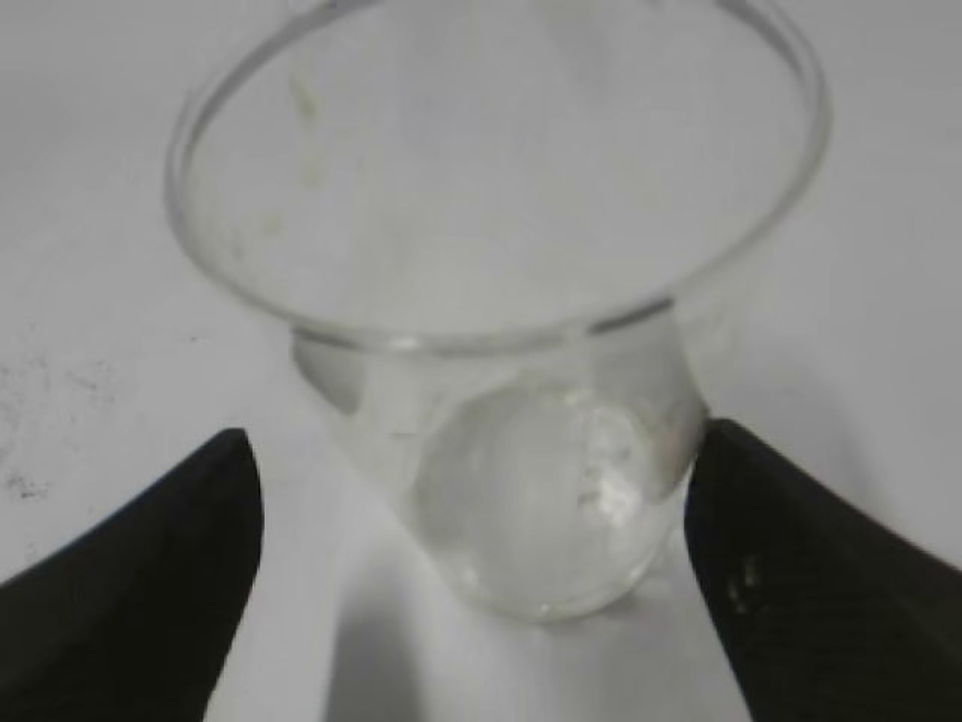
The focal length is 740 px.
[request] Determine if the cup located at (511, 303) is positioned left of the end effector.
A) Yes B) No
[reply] B)
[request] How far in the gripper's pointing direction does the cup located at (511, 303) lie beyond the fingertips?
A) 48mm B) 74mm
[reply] B)
